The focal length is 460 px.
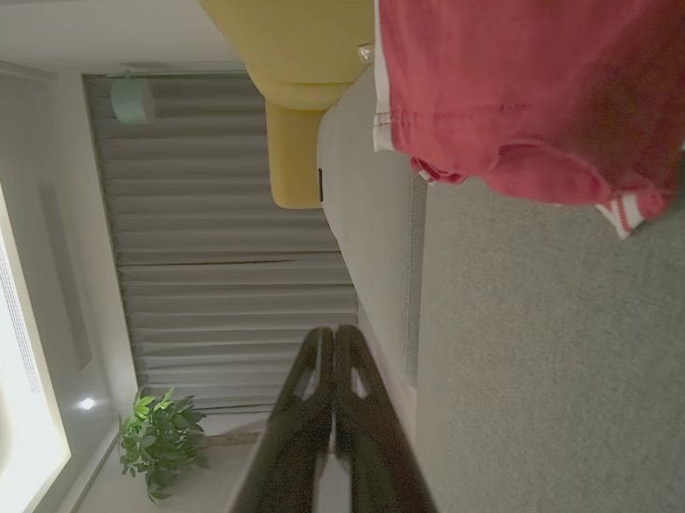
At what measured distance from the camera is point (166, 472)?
334.6cm

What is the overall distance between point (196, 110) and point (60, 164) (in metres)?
1.158

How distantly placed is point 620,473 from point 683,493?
25mm

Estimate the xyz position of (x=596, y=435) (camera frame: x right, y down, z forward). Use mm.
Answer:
(97, 68, 169)

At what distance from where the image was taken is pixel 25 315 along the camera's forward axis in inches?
112.03

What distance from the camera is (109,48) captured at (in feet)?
8.483

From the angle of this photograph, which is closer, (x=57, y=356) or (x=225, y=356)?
(x=57, y=356)

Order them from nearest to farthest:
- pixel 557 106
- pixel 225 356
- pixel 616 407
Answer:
pixel 557 106
pixel 616 407
pixel 225 356

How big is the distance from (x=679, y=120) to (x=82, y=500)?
162.91 inches

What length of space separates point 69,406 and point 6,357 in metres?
1.020

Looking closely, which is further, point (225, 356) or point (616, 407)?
point (225, 356)

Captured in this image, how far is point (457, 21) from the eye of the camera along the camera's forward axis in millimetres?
145

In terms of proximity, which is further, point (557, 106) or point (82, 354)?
point (82, 354)

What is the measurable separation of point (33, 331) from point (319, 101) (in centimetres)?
242.3

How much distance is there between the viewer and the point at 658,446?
14.2cm

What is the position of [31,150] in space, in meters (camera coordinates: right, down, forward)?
(-2.222, -0.757, 3.259)

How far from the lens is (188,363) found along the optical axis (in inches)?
162.78

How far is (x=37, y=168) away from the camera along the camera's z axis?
3.310 meters

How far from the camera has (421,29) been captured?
16.9 centimetres

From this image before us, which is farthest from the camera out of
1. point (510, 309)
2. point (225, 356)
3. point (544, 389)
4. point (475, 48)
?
point (225, 356)

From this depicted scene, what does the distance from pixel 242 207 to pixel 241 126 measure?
25.14 inches

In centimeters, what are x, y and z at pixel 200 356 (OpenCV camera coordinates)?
(-131.2, 92.3, 412.5)

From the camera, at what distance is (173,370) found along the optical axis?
4144mm
